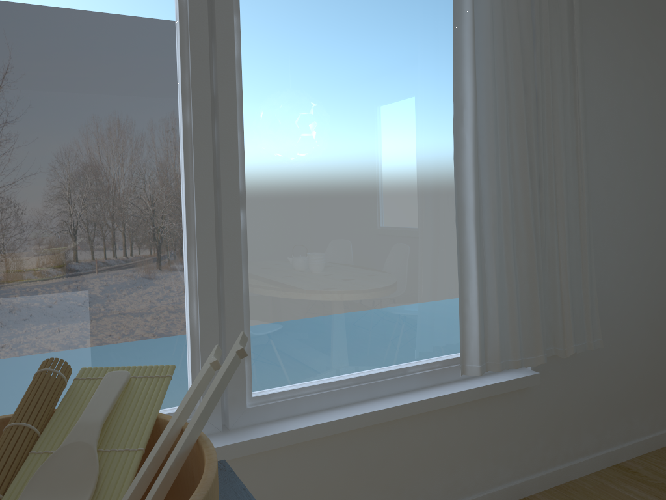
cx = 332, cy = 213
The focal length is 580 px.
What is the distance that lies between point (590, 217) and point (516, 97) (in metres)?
0.69

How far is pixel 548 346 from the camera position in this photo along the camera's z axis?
2452mm

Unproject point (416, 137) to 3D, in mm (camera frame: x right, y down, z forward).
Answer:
(341, -312, 2346)

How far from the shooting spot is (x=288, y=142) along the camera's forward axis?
2083 mm

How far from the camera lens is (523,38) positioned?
2.38 meters

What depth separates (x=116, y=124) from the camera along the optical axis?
1.81 m

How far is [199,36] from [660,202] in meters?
2.41

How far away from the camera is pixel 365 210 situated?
2.24 m

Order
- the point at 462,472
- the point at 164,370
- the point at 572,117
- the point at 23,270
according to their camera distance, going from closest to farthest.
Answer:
the point at 164,370
the point at 23,270
the point at 462,472
the point at 572,117

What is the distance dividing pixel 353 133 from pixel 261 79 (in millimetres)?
410

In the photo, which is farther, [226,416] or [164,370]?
[226,416]

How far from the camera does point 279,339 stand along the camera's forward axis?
207 centimetres

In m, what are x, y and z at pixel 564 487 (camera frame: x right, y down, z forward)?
(1.04, 1.23, 2.58)

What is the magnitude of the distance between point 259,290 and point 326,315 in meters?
0.29

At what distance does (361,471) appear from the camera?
2131 mm

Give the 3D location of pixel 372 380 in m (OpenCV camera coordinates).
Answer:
(0.16, 0.65, 2.24)

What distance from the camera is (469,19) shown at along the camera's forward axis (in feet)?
7.45

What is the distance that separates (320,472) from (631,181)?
2.01 meters

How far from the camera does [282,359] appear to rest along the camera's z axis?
6.82 feet

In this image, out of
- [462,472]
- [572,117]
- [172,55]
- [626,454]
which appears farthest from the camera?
[626,454]

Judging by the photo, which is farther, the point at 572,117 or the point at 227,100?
the point at 572,117

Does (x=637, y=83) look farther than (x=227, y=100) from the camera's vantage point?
Yes

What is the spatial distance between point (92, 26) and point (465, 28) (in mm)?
1371
